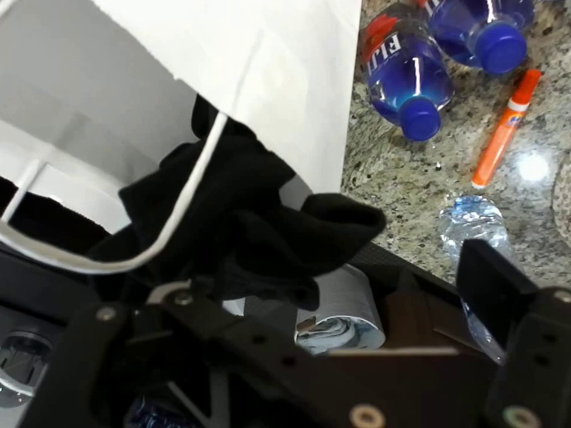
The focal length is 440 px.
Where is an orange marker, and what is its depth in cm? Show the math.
Pixel: (517, 106)
Edges: (476, 187), (535, 69)
Size in pixels = √((535 − 476)² + (187 − 69)²) = 132 px
Real size ≈ 12.7 cm
Depth = focal length × real size / size in pixels = 440 × 12.7 / 132 = 42.3 cm
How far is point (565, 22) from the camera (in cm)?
34.8
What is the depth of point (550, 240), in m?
0.527
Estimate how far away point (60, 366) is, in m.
0.090
